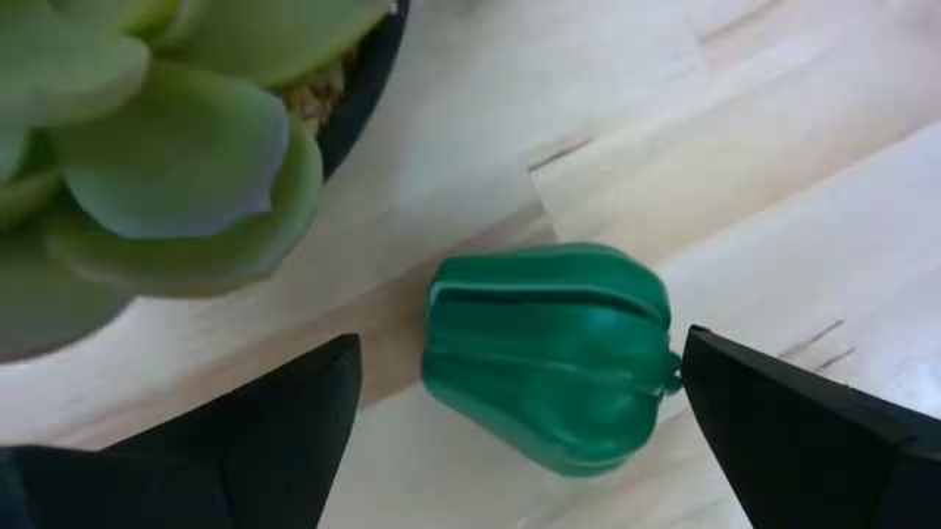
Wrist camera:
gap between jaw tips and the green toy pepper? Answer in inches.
0.5 inches

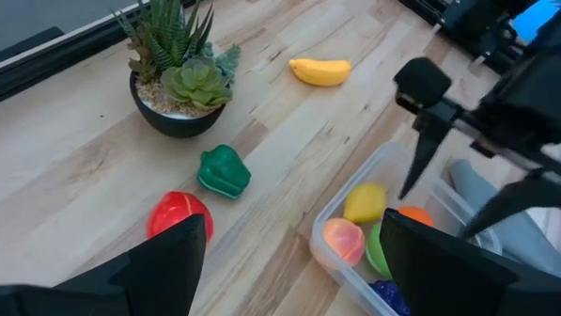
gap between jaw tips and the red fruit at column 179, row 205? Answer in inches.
7.3 inches

